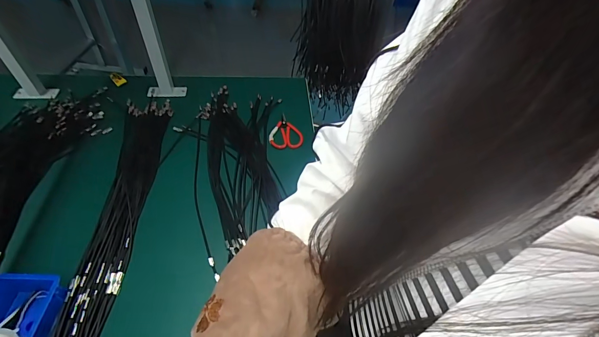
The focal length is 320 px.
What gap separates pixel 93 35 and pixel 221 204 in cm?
175.3

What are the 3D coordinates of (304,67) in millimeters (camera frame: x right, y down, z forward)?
(23, -428, 1345)

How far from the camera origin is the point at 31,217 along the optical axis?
627 millimetres

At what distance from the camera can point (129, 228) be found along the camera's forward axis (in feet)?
1.956

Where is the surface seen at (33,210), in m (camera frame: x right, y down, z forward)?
(-0.530, 0.084, 0.633)

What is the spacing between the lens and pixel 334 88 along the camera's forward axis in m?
1.123

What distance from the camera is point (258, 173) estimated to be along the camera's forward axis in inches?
28.04

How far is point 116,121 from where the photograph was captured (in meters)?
0.798

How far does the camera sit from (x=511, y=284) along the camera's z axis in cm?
12.8

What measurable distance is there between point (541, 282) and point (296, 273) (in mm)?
201

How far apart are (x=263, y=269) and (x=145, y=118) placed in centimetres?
63.9

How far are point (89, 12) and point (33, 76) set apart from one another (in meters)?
1.093

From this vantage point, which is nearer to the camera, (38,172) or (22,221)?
(22,221)

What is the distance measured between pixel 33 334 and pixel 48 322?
0.022m

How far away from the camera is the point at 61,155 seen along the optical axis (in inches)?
28.21

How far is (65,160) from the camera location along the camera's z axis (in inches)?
28.03

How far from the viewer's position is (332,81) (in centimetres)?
110.5

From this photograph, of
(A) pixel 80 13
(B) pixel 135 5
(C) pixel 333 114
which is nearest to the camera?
(B) pixel 135 5

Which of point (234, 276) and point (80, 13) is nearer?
point (234, 276)

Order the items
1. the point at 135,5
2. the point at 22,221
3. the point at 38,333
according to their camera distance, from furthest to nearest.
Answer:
the point at 135,5 > the point at 22,221 > the point at 38,333

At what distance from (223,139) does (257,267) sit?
0.516 meters

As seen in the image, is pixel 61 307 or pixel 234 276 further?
pixel 61 307

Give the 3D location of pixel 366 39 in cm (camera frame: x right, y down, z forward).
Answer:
(21.2, -41.0, 100.8)
